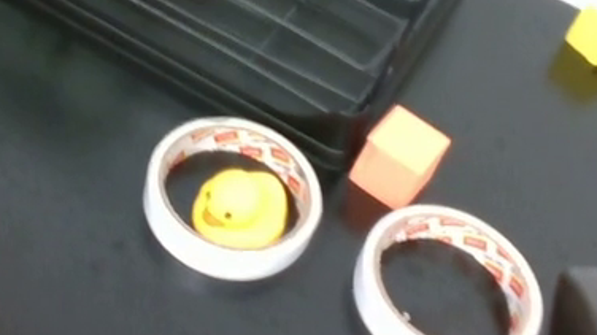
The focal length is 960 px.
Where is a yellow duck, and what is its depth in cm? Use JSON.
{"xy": [240, 207], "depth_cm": 48.1}
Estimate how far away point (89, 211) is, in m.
0.500
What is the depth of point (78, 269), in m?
0.475
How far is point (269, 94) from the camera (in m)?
0.576
